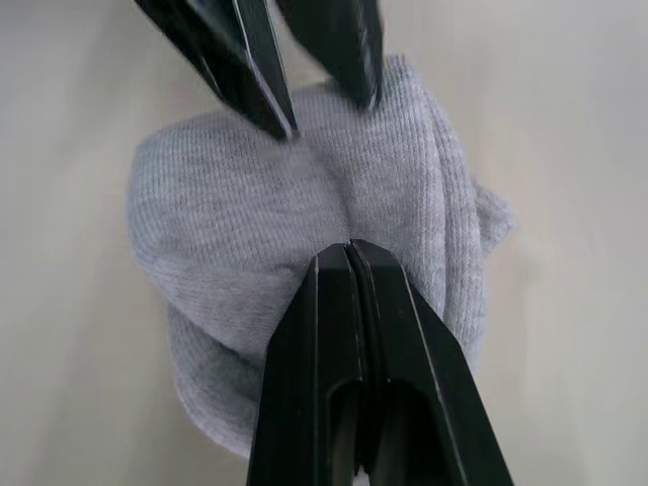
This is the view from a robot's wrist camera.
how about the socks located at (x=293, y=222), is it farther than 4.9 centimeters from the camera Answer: Yes
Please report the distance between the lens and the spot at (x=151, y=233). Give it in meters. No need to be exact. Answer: 0.09 meters
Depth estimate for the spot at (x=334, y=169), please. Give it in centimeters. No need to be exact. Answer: 11 centimeters
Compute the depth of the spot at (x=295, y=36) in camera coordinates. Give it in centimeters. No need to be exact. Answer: 10 centimeters
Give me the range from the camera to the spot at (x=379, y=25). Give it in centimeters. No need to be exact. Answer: 9 centimeters
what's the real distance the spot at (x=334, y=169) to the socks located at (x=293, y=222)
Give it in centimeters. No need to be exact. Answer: 2 centimeters
